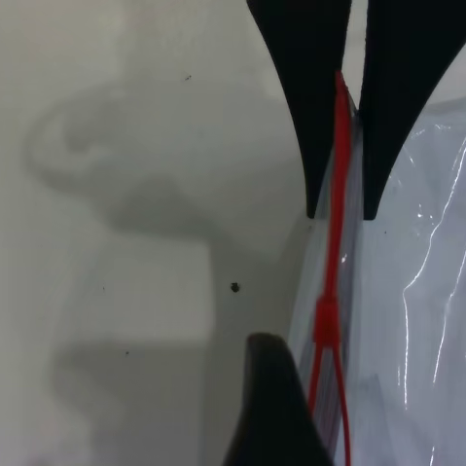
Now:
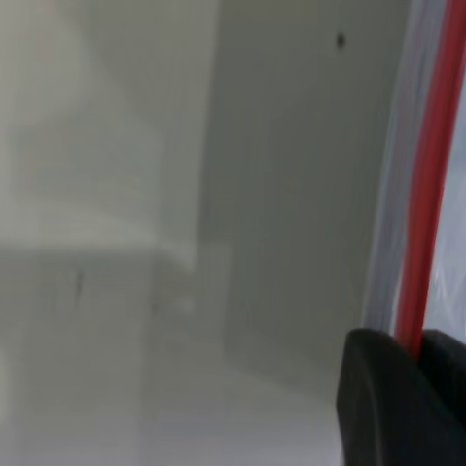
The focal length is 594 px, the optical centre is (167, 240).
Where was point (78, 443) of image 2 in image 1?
out of view
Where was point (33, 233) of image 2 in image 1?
out of view
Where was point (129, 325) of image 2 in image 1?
out of view
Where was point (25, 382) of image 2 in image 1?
out of view
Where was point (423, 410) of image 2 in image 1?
on the gripper
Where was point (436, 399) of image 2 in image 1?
on the gripper
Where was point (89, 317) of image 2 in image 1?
out of view
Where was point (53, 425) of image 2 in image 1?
out of view
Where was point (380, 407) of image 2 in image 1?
on the gripper
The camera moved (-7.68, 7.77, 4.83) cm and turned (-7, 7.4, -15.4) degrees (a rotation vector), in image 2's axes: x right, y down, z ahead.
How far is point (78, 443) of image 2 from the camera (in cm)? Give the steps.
Same point in image 1: out of view, so can't triangulate
Depth by eye: about 21.1 cm
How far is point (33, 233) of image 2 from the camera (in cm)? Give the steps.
Same point in image 1: out of view, so can't triangulate
Depth by eye: about 21.1 cm
